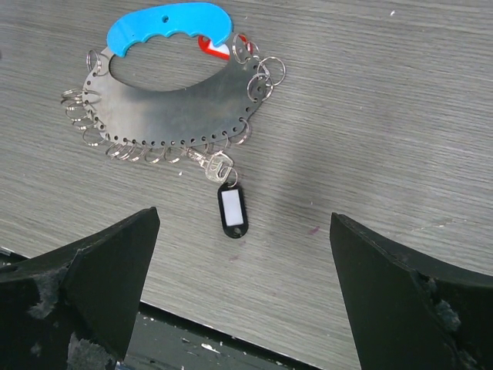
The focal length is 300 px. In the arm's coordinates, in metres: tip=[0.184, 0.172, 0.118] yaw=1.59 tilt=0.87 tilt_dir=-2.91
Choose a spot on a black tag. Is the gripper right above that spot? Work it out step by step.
Black tag: at (229, 196)
Where the gripper would land: (274, 203)
Offset right in the picture ≈ -0.038 m
Offset up in the picture ≈ 0.006 m
Picture right, in the arm's axes = (cos(yaw), sin(yaw)) = (cos(1.59), sin(1.59)) = (-0.019, 1.000)
Picture up, in the arm's axes = (-sin(yaw), cos(yaw)) = (-1.000, -0.019)
Move = offset right * picture right + offset up * picture up = -0.038 * (-0.019, 1.000) + 0.006 * (-1.000, -0.019) = (-0.005, -0.038) m
New position = tip + move = (0.184, 0.172) + (-0.005, -0.038) = (0.179, 0.134) m
Length of the move = sqrt((-0.005)^2 + (-0.038)^2) = 0.038 m
Lined up (within 0.02 m)? 0.038 >= 0.02, so no
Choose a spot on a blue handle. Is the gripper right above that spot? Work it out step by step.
Blue handle: at (190, 18)
Where the gripper would land: (274, 203)
Offset right in the picture ≈ -0.071 m
Offset up in the picture ≈ 0.154 m
Picture right, in the arm's axes = (cos(yaw), sin(yaw)) = (cos(1.59), sin(1.59)) = (-0.019, 1.000)
Picture up, in the arm's axes = (-sin(yaw), cos(yaw)) = (-1.000, -0.019)
Move = offset right * picture right + offset up * picture up = -0.071 * (-0.019, 1.000) + 0.154 * (-1.000, -0.019) = (-0.153, -0.074) m
New position = tip + move = (0.184, 0.172) + (-0.153, -0.074) = (0.031, 0.098) m
Length of the move = sqrt((-0.153)^2 + (-0.074)^2) = 0.170 m
Lined up (within 0.02 m)? 0.170 >= 0.02, so no
